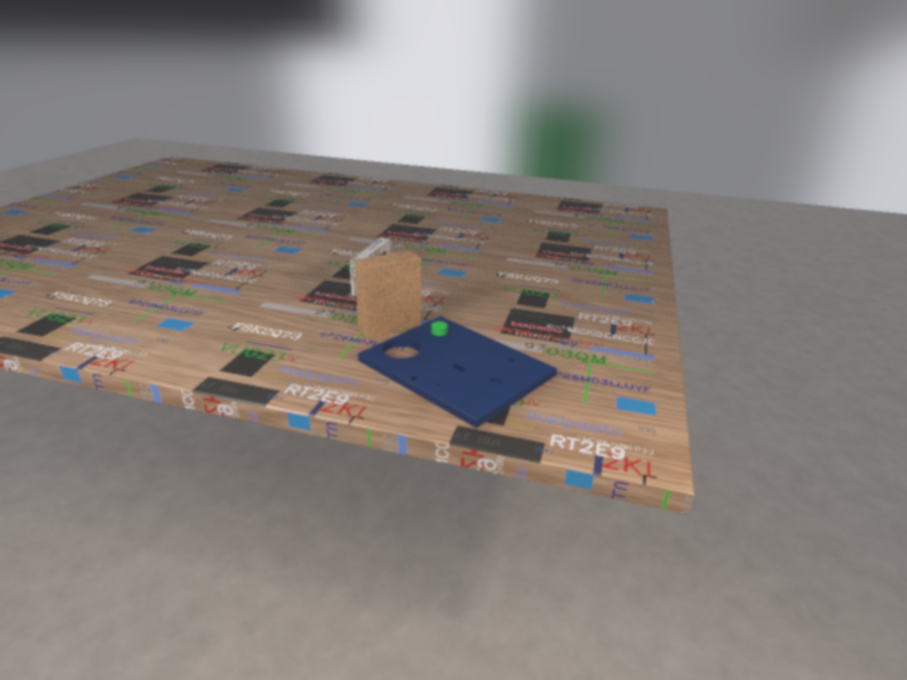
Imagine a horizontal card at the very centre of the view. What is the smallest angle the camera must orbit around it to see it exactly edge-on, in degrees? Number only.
29
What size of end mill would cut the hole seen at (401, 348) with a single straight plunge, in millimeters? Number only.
50
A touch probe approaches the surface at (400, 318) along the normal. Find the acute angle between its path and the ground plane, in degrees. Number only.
0
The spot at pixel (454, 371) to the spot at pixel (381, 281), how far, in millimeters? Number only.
166
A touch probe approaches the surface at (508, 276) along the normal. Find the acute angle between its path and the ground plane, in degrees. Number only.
90
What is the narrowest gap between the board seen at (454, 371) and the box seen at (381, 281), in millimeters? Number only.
12
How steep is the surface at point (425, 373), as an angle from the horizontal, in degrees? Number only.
0
